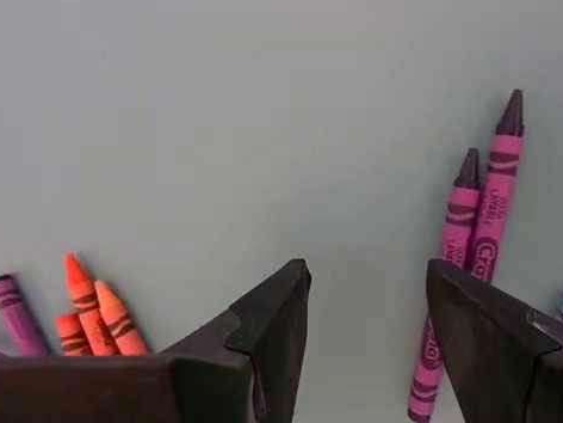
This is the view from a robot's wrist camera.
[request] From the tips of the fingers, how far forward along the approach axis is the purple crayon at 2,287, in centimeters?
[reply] 4.0 centimeters forward.
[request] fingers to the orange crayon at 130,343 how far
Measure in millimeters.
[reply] I estimate 100 millimeters.
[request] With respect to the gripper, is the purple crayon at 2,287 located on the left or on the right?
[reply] Left, judging by the image.
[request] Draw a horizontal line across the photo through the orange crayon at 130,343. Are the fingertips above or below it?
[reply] The fingertips appear above the orange crayon at 130,343 in the photo.
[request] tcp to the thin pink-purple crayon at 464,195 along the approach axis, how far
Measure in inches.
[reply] Roughly 0.5 inches.
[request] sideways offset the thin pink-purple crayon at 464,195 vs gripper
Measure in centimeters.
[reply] Best guess: 2.9 centimeters right.
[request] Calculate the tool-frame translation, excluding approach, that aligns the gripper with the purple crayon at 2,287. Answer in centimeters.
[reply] It's 14.6 centimeters left and 2.7 centimeters down.
